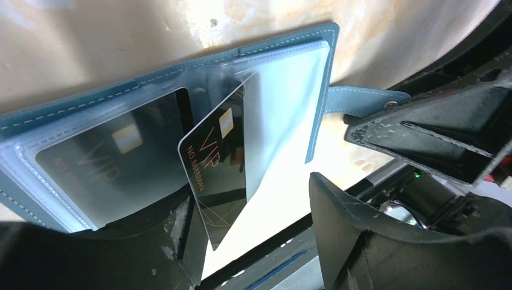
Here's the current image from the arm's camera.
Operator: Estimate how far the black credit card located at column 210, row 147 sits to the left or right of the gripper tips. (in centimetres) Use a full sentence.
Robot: Lining my fingers up with the black credit card located at column 210, row 147 takes a sideways move of 2.0 centimetres left.
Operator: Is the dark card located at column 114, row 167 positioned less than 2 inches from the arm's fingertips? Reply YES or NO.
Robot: NO.
